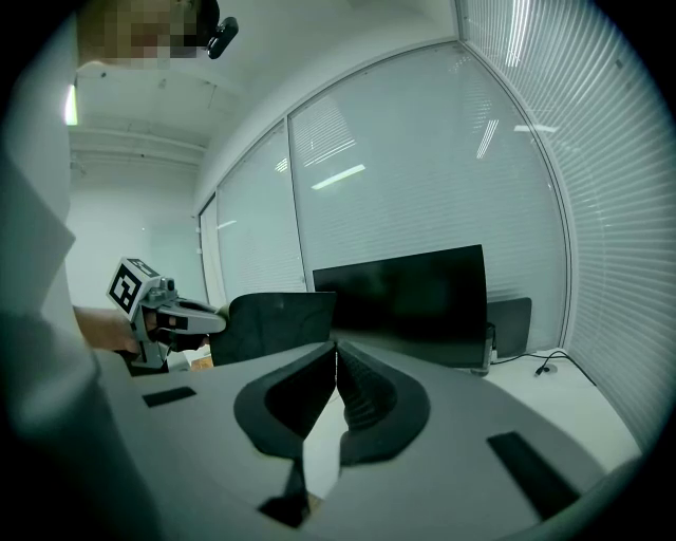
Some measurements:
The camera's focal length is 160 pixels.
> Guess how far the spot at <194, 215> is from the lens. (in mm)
Estimated at 1865 millimeters.
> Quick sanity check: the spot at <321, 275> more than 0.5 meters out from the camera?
yes
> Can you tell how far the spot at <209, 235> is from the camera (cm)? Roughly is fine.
About 170 centimeters from the camera.
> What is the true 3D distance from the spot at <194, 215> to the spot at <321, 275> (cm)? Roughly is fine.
I get 259 centimeters.
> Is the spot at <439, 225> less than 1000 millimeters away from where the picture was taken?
yes
